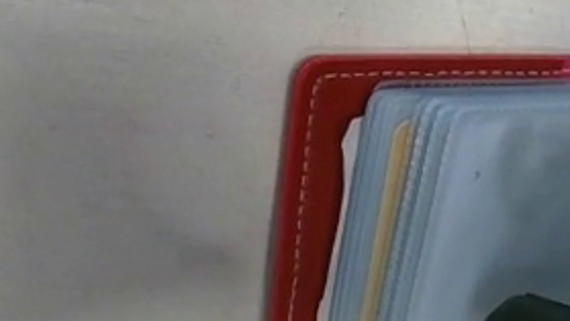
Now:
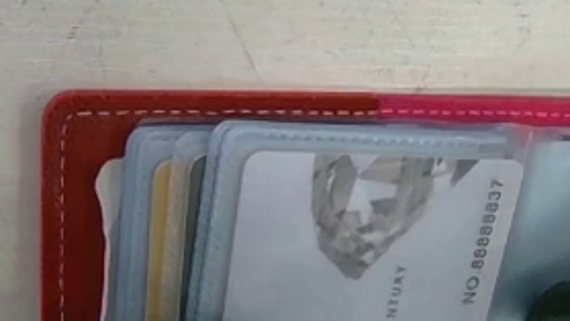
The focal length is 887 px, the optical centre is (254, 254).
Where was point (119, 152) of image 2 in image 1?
[360, 111]
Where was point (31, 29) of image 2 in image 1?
[312, 6]
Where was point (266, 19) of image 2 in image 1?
[488, 18]
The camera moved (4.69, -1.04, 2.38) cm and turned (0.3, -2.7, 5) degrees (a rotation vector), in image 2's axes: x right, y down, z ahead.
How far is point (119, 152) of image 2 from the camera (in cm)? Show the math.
In image 1: (360, 111)
Lens distortion: small
With the camera's turn undone = (360, 111) rotated by (-0.3, 2.7, -5) degrees = (390, 104)
Shift in x = 390 - 119 = 271 px
Pixels from centre = 390 - 254 = 136 px
Depth = (focal length * move right - pixels from centre * move ahead) / shift = (887 * 4.69 - 136 * 2.38) / 271 = (4160.03 - 323.68) / 271 = 3836.35 / 271 = 14.2 cm
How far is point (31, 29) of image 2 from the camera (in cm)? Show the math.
In image 1: (312, 6)
Lens distortion: small
With the camera's turn undone = (312, 6) rotated by (-0.3, 2.7, -5) degrees = (332, 4)
Shift in x = 332 - 31 = 301 px
Pixels from centre = 332 - 254 = 78 px
Depth = (focal length * move right - pixels from centre * move ahead) / shift = (887 * 4.69 - 78 * 2.38) / 301 = (4160.03 - 185.64) / 301 = 3974.39 / 301 = 13.2 cm
